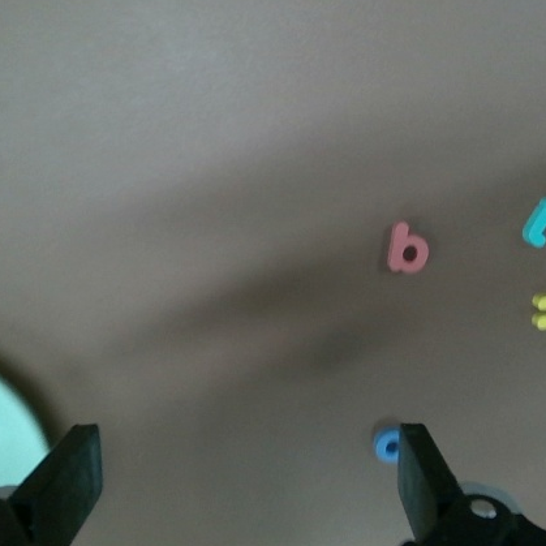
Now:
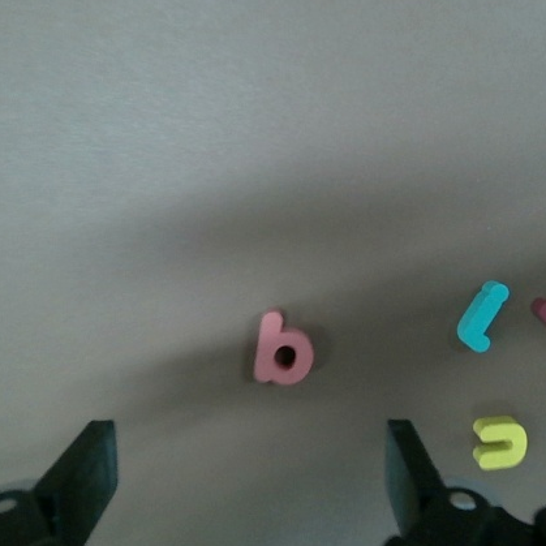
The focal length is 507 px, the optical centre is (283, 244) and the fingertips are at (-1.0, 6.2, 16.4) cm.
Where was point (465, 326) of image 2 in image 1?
[528, 229]
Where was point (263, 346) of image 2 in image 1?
[395, 247]
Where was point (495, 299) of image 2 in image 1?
out of view
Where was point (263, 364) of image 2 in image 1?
[395, 259]
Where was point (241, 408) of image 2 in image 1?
[378, 291]
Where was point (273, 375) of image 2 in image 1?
[402, 266]
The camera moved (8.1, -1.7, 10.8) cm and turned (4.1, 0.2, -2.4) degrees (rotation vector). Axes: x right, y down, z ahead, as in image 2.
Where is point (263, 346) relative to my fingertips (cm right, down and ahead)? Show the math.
In image 1: (395, 247)
Lens distortion: small
Corrected for the turn = (395, 247) rotated by (-4.1, -0.2, 2.4) degrees = (393, 288)
Disparity in x = 393 - 263 = 130 px
Pixels from centre = 393 - 283 = 110 px
Depth = (focal length · move right - pixels from centre · move ahead) / disparity = (507 · 8.1 - 110 · 10.8) / 130 = (4106.7 - 1188) / 130 = 2918.7 / 130 = 22.5 cm
Right of the camera = (x - centre x) · depth / focal length = (263 - 283) · 22.5 / 507 = -0.9 cm
Down from the camera = (y - centre y) · depth / focal length = (346 - 244) · 22.5 / 507 = 4.5 cm
Offset = (right, down, depth) - fingertips = (-0.9, 4.5, 22.5) - (-1.0, 6.2, 16.4) = (0.1, -1.7, 6.1) cm
Between the fingers? no
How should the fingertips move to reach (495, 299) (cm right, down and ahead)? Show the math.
In image 1: out of view, so can't triangulate
Depth ≈ 22.8 cm
Right of the camera = (x - centre x) · depth / focal length = (495 - 283) · 22.8 / 507 = 9.5 cm
Down from the camera = (y - centre y) · depth / focal length = (299 - 244) · 22.8 / 507 = 2.5 cm
Offset = (right, down, depth) - fingertips = (9.5, 2.5, 22.8) - (-1.0, 6.2, 16.4) = (10.5, -3.7, 6.4) cm
Between the fingers? no
